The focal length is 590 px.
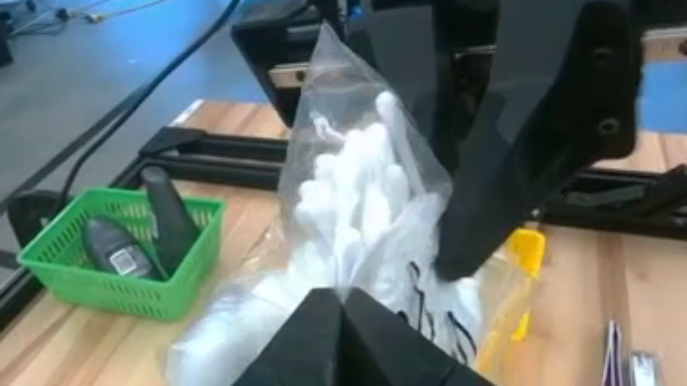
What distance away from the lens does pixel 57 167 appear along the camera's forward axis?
2354 millimetres

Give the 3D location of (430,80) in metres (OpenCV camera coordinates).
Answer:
(0.023, -0.031, 0.165)

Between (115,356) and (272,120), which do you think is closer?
(115,356)

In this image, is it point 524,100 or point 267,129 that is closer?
point 524,100

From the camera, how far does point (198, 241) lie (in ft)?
1.554

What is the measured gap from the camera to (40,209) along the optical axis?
569 mm

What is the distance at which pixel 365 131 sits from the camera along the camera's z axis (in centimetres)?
13.6

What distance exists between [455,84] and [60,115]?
296.4 cm

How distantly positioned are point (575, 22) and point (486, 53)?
0.041 metres

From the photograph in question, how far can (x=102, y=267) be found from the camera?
0.496 meters

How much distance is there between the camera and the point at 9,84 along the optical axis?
314.3 centimetres

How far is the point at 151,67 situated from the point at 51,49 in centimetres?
89.0

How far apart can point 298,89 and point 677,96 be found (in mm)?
2637

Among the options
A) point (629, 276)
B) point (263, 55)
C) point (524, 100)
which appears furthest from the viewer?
point (629, 276)

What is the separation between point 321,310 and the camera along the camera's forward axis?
92 mm

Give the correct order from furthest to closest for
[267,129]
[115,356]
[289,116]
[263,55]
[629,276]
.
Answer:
[267,129], [629,276], [115,356], [289,116], [263,55]

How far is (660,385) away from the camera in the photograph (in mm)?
406

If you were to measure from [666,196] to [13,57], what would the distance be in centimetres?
387.4

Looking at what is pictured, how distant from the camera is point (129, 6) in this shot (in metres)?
4.042

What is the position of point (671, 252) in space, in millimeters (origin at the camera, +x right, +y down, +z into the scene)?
(274, 51, 515)

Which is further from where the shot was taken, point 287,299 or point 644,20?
point 644,20

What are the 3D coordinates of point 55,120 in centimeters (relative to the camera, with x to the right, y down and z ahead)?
(-138.7, -35.0, 270.9)

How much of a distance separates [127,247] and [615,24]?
1.462 feet
